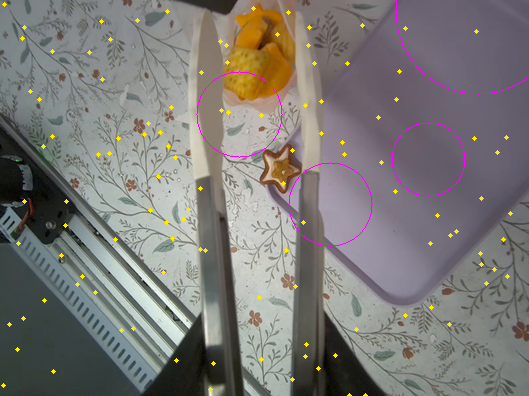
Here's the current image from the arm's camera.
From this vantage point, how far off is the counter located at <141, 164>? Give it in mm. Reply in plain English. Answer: It's roughly 307mm from the lens.
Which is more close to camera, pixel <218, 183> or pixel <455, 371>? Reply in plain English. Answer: Pixel <218, 183> is the nearer one.
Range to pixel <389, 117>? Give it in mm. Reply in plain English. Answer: Looks like 253mm.
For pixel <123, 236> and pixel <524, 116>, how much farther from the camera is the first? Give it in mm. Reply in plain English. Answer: 84mm farther.
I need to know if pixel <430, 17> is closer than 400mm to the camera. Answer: Yes
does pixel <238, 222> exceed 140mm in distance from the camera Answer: Yes
